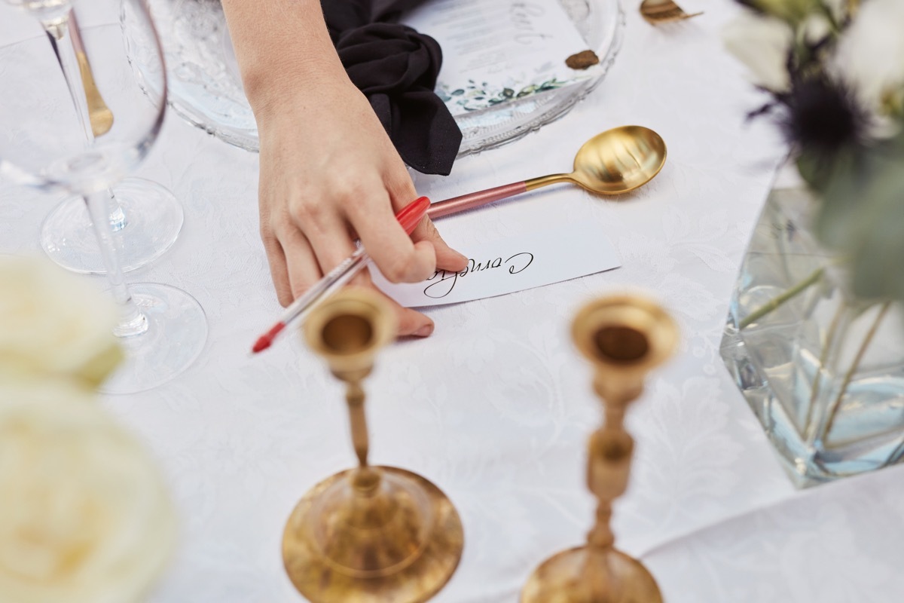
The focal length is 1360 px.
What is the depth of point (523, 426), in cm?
70.7
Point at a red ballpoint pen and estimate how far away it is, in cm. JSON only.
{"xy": [338, 277], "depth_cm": 72.7}
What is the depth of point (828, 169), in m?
0.559
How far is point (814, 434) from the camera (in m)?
0.660
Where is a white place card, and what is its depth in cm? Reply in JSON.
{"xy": [511, 267], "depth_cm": 78.0}
